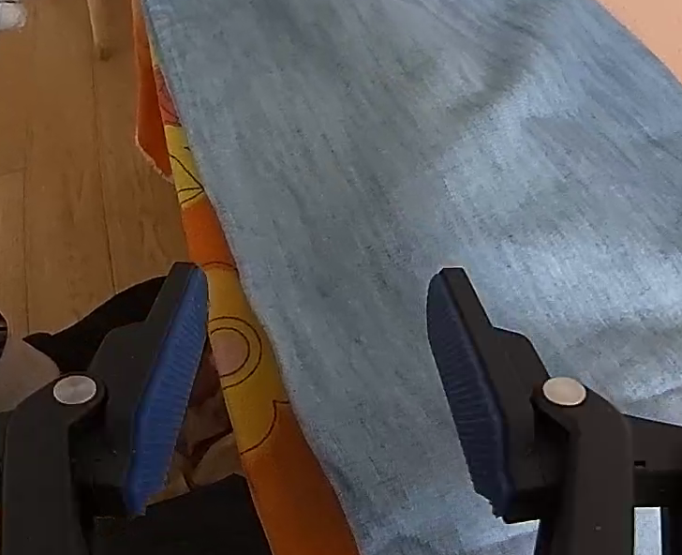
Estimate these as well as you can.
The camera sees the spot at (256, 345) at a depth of 199 millimeters.
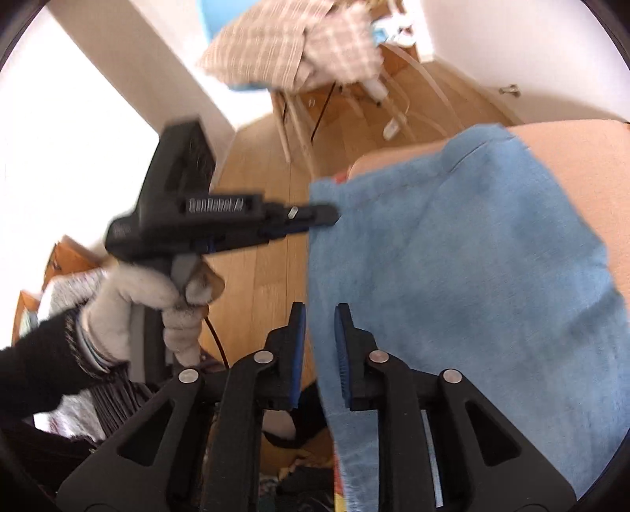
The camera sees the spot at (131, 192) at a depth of 689 millimeters.
